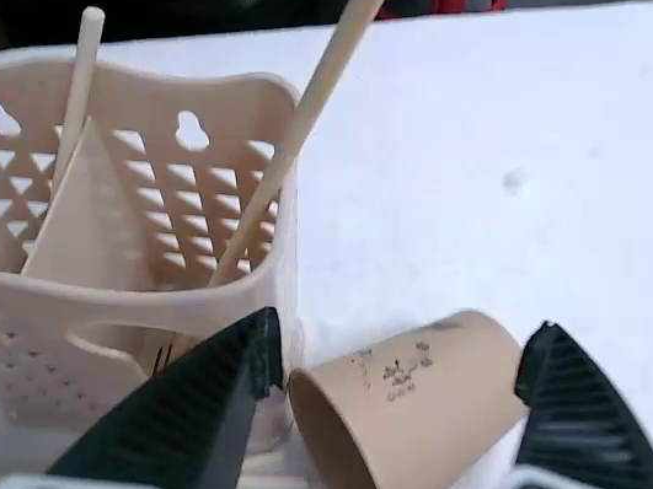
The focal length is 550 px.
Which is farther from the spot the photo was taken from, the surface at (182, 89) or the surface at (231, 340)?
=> the surface at (182, 89)
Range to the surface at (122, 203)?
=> about 0.243 m
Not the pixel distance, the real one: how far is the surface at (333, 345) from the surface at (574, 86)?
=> about 0.254 m
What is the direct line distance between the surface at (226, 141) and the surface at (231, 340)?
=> about 0.099 m
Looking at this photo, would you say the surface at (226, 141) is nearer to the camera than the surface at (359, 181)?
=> yes
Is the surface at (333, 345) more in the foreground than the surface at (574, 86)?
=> yes
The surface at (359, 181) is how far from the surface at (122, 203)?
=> about 0.154 m
